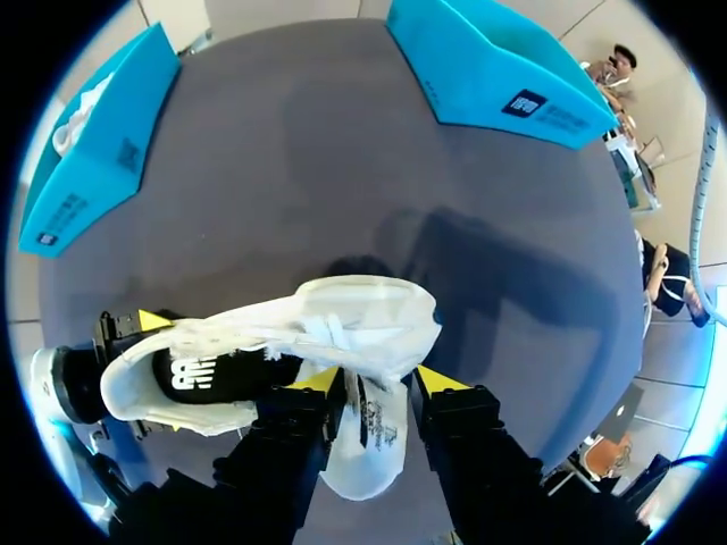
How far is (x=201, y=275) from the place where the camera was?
0.636 feet

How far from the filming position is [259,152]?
211 mm

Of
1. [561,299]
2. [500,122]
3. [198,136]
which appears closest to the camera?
[198,136]

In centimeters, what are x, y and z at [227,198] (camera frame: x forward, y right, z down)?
(20.3, -15.8, -8.5)

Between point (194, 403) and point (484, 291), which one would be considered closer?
point (194, 403)

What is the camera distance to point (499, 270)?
25.6 cm

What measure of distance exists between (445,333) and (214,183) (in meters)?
0.299

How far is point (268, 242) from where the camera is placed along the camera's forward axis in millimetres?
210

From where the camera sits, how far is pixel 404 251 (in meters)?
0.235

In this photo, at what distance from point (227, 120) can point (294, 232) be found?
0.187 meters

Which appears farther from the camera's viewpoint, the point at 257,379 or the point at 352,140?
the point at 352,140

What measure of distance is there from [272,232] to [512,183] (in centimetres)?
30.4

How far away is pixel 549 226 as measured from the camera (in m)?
0.281

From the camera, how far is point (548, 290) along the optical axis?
0.893ft

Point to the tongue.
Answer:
[369, 438]

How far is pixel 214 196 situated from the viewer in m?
0.200

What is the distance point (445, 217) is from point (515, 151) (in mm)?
184

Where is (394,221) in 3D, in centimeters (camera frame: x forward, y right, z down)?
(23.5, 1.6, -5.8)
